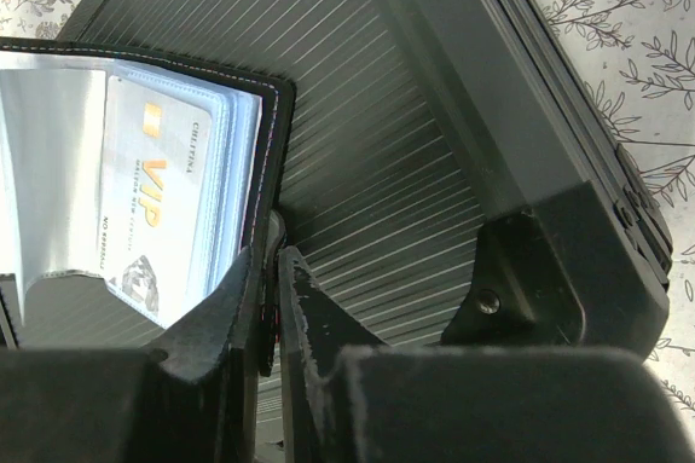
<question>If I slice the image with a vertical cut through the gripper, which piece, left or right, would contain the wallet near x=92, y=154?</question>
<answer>Left</answer>
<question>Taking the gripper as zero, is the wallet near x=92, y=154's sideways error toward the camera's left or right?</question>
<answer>Left</answer>
